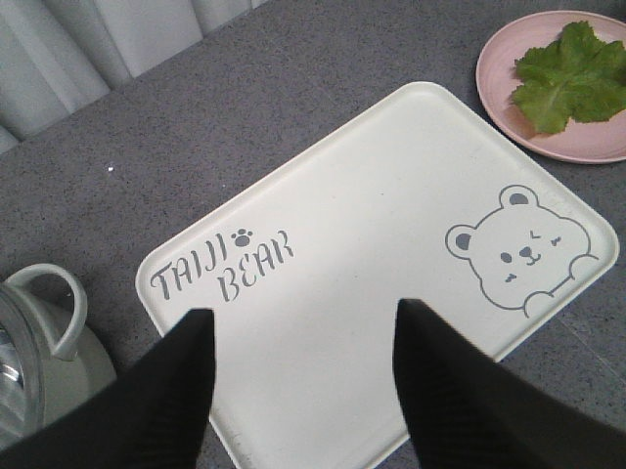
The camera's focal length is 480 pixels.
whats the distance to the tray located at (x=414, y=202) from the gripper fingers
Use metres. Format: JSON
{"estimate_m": 0.372}

